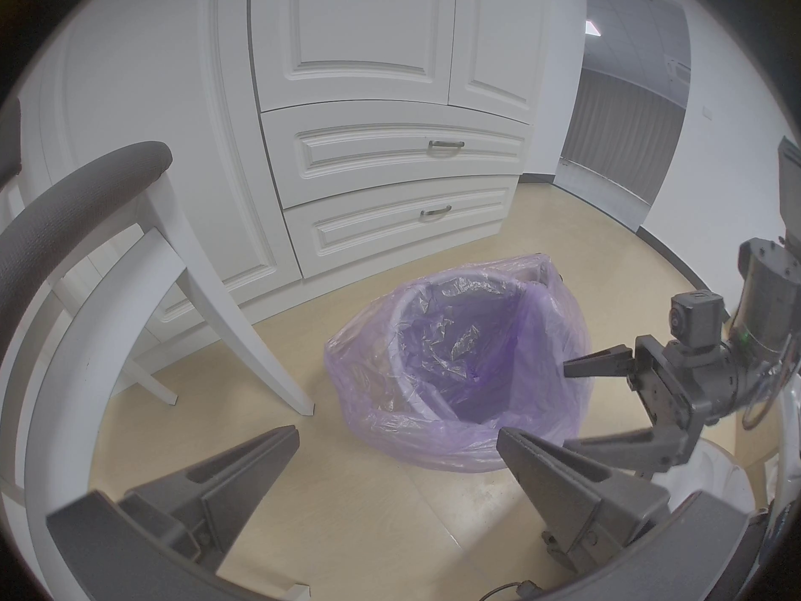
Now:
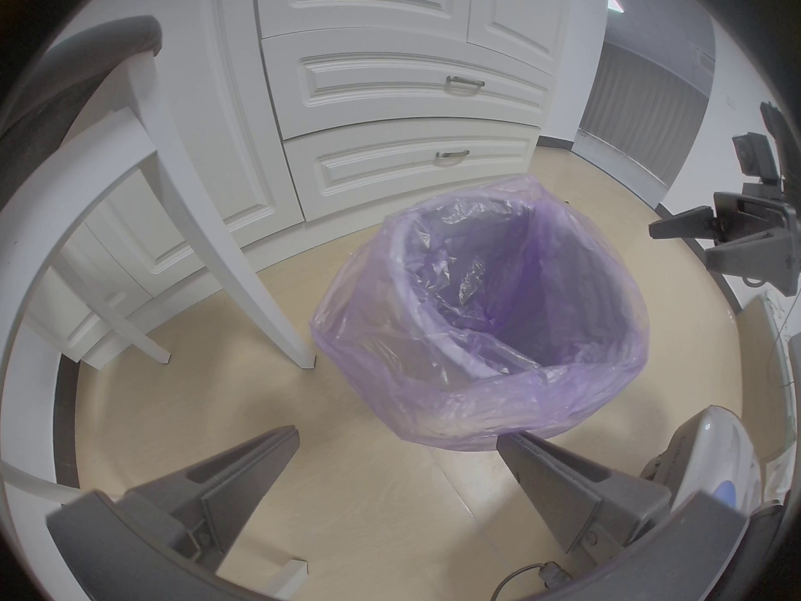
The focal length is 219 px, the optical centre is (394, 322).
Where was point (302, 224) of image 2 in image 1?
[300, 280]
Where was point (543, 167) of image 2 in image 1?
[524, 206]
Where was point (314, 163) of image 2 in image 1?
[311, 228]
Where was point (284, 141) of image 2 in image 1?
[284, 210]
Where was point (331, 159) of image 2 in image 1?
[326, 224]
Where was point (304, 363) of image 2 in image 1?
[303, 410]
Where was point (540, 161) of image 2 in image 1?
[520, 201]
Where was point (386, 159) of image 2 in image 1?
[375, 221]
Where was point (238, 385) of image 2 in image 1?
[244, 429]
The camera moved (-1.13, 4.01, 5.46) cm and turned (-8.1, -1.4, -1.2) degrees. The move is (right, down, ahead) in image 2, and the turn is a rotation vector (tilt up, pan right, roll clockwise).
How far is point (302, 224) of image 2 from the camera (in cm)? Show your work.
In image 1: (300, 280)
Lens distortion: too large to triangulate
Depth by eye ≈ 45.0 cm
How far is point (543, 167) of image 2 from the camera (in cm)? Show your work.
In image 1: (524, 206)
Lens distortion: too large to triangulate
Depth by eye ≈ 93.9 cm
